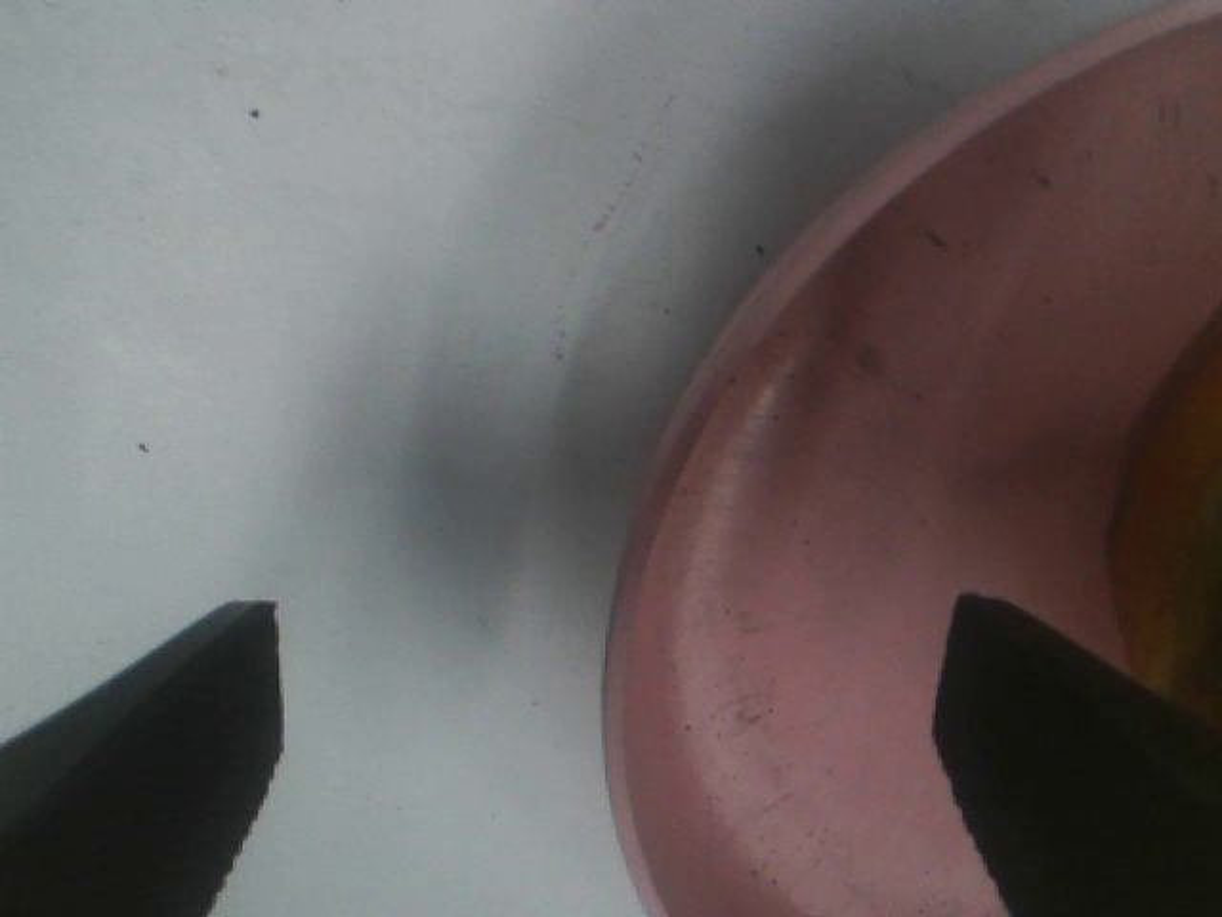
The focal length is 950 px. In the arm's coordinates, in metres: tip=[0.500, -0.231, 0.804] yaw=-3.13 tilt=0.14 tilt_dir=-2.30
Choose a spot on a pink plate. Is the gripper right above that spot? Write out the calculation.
Pink plate: at (898, 438)
Going straight down, the gripper lands at: (592, 577)
Gap right in the picture ≈ 0.047 m
Gap up in the picture ≈ 0.021 m
Picture right, in the arm's axes = (cos(yaw), sin(yaw)) = (cos(-3.13), sin(-3.13)) = (-1.000, -0.012)
Picture up, in the arm's axes = (-sin(yaw), cos(yaw)) = (0.012, -1.000)
Move = gap right × picture right + gap up × picture up = 0.047 × (-1.000, -0.012) + 0.021 × (0.012, -1.000) = (-0.047, -0.022) m
Goal = tip + move = (0.500, -0.231) + (-0.047, -0.022) = (0.453, -0.253) m
Distance to move = √((-0.047)² + (-0.022)²) = 0.052 m
Lined up (within 0.02 m)? 0.052 ≥ 0.02, so no
